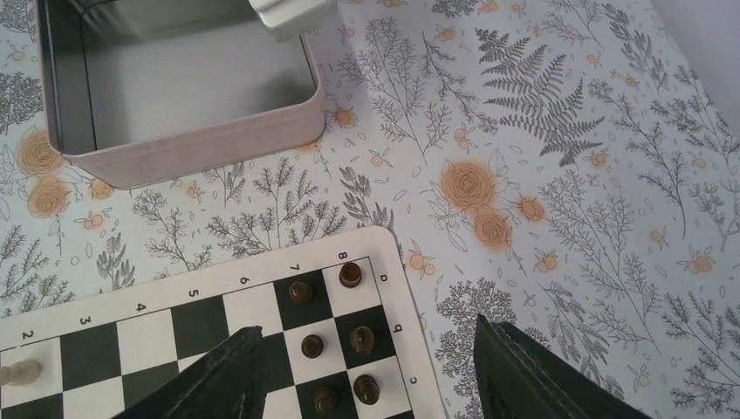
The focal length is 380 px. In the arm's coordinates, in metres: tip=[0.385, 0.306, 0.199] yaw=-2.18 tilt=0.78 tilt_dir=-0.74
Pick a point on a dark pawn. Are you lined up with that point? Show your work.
Dark pawn: at (366, 386)
Going straight down, the gripper lands at: (352, 342)
Gap right in the picture ≈ 0.009 m
Gap up in the picture ≈ -0.028 m
Picture right, in the arm's axes = (cos(yaw), sin(yaw)) = (cos(-2.18), sin(-2.18)) = (-0.572, -0.820)
Picture up, in the arm's axes = (-sin(yaw), cos(yaw)) = (0.820, -0.572)
Move = gap right × picture right + gap up × picture up = 0.009 × (-0.572, -0.820) + (-0.028) × (0.820, -0.572) = (-0.028, 0.009) m
Goal = tip + move = (0.385, 0.306) + (-0.028, 0.009) = (0.357, 0.315) m
Length of the move = √((-0.028)² + 0.009²) = 0.029 m
Lined up (within 0.02 m)? 0.029 ≥ 0.02, so no
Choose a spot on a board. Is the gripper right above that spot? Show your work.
Board: at (114, 340)
Going straight down, the gripper lands at: (352, 342)
Gap right in the picture ≈ -0.165 m
Gap up in the picture ≈ 0.001 m
Picture right, in the arm's axes = (cos(yaw), sin(yaw)) = (cos(-2.18), sin(-2.18)) = (-0.572, -0.820)
Picture up, in the arm's axes = (-sin(yaw), cos(yaw)) = (0.820, -0.572)
Move = gap right × picture right + gap up × picture up = -0.165 × (-0.572, -0.820) + 0.001 × (0.820, -0.572) = (0.095, 0.135) m
Goal = tip + move = (0.385, 0.306) + (0.095, 0.135) = (0.480, 0.441) m
Length of the move = √(0.095² + 0.135²) = 0.165 m
Lined up (within 0.02 m)? 0.165 ≥ 0.02, so no
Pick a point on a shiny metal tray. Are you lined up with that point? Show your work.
Shiny metal tray: at (162, 67)
Going straight down, the gripper lands at: (352, 342)
Gap right in the picture ≈ -0.168 m
Gap up in the picture ≈ 0.227 m
Picture right, in the arm's axes = (cos(yaw), sin(yaw)) = (cos(-2.18), sin(-2.18)) = (-0.572, -0.820)
Picture up, in the arm's axes = (-sin(yaw), cos(yaw)) = (0.820, -0.572)
Move = gap right × picture right + gap up × picture up = -0.168 × (-0.572, -0.820) + 0.227 × (0.820, -0.572) = (0.282, 0.008) m
Goal = tip + move = (0.385, 0.306) + (0.282, 0.008) = (0.667, 0.314) m
Length of the move = √(0.282² + 0.008²) = 0.282 m
Lined up (within 0.02 m)? 0.282 ≥ 0.02, so no
